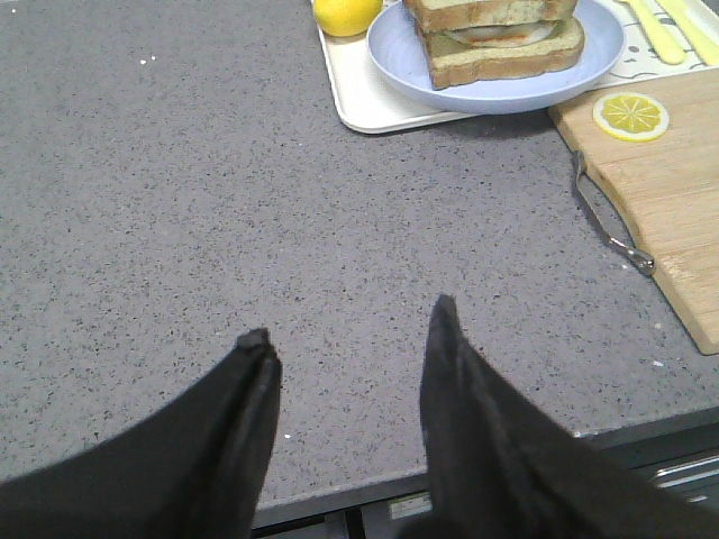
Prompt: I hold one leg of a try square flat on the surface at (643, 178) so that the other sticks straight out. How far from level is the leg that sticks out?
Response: 89°

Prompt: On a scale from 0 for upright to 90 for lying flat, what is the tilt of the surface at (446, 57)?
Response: 87°

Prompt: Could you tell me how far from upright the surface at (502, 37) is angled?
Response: 22°

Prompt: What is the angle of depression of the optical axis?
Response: 54°

